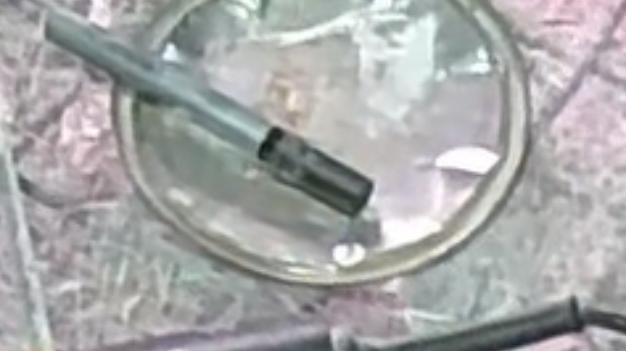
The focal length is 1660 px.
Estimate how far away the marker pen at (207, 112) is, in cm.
62.4
